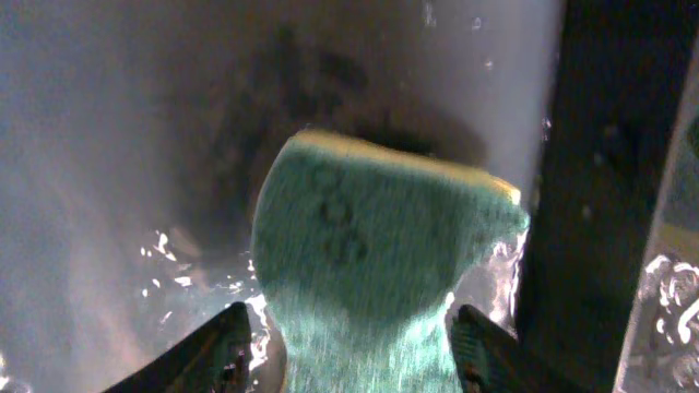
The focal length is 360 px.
Question: How much extra distance from the camera does pixel column 245, row 263 have compared with pixel column 240, row 359?
Answer: 1.0 in

Question: How much extra distance from the camera does pixel column 679, row 349 have compared with pixel column 353, row 330?
Answer: 2.0 in

Question: If I'm looking through this camera, how far away is pixel column 209, row 293?
Answer: 4.4 in

